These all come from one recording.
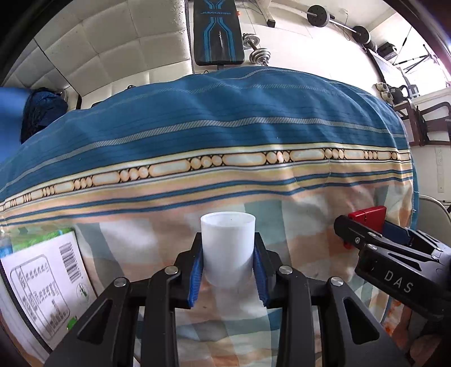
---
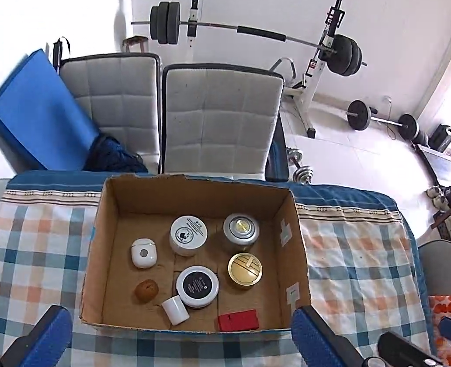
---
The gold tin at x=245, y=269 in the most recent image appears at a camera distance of 456 millimeters.
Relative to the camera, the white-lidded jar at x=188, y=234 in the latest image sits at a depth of 468 millimeters.
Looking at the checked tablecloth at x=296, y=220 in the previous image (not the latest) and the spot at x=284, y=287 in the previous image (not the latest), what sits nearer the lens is the spot at x=284, y=287 in the previous image (not the latest).
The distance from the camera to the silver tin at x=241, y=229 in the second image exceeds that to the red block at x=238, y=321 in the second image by 65 millimeters.
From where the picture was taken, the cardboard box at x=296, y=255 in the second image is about 438 millimeters away.
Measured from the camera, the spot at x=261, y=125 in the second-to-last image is 113 millimeters away.
